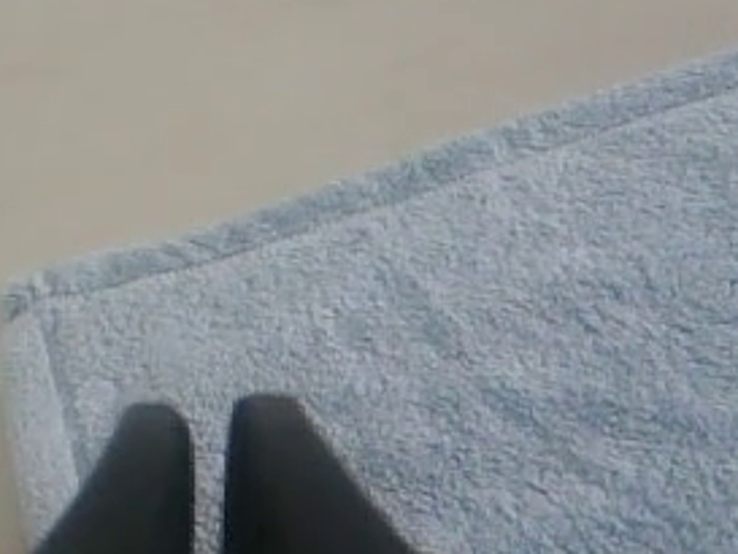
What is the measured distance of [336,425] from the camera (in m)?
0.381

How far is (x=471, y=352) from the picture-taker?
1.307 ft

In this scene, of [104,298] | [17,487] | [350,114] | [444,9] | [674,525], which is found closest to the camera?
[674,525]

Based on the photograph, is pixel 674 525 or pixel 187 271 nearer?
pixel 674 525

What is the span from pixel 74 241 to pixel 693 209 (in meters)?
0.211

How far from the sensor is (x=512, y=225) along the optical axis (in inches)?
17.47

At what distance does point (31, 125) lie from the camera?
0.545 m

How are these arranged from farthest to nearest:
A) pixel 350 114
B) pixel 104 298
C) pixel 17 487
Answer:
pixel 350 114
pixel 104 298
pixel 17 487

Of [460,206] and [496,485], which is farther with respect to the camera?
[460,206]

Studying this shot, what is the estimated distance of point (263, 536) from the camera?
3.59 inches

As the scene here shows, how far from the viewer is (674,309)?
40.2 cm

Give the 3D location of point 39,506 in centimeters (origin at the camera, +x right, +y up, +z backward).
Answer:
(-9.3, -6.5, -37.1)

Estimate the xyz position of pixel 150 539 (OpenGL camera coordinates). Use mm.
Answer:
(-15, -17, -89)

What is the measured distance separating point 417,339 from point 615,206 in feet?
0.282

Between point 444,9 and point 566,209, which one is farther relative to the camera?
point 444,9

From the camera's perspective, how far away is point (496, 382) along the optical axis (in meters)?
0.386

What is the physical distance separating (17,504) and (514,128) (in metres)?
0.223

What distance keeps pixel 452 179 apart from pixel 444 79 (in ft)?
0.232

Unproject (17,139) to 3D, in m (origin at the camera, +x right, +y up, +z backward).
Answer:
(-0.145, 0.057, -0.537)

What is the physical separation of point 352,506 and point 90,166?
432mm

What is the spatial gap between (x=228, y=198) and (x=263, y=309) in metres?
0.067

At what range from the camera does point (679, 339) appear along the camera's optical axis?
0.391 metres

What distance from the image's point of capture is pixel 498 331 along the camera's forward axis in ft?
1.324
